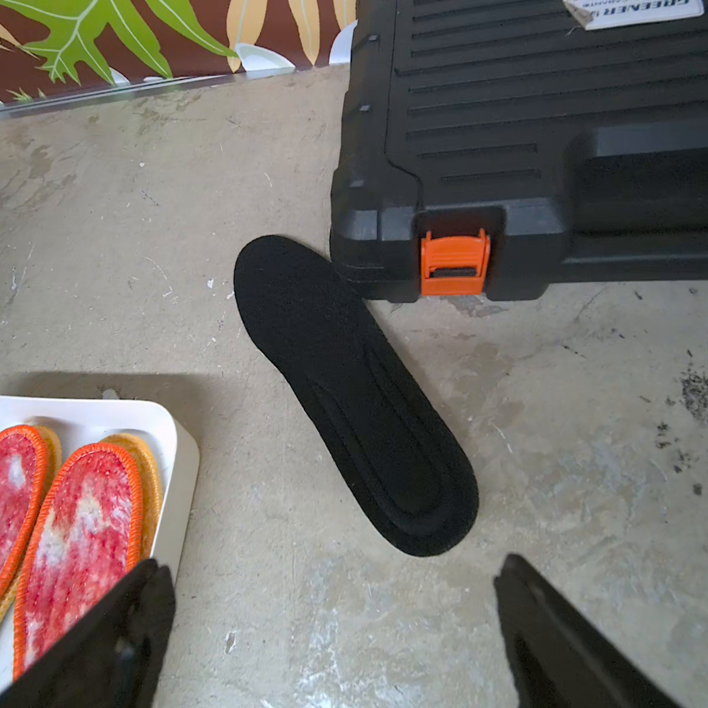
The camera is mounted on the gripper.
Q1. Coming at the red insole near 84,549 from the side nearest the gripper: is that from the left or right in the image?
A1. right

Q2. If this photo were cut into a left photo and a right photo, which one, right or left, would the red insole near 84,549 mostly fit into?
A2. left

